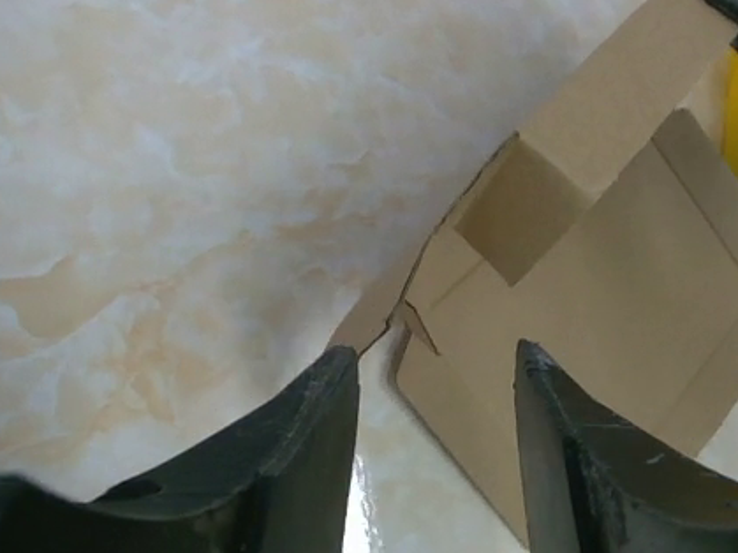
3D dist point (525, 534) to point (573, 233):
15.6 cm.
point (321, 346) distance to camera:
30.5 cm.
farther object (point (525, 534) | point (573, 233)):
Point (573, 233).
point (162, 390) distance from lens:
27.2 cm.
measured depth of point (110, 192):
28.8 cm.
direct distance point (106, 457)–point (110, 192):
10.4 cm.
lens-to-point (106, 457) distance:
25.7 cm.
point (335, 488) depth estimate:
11.5 cm.
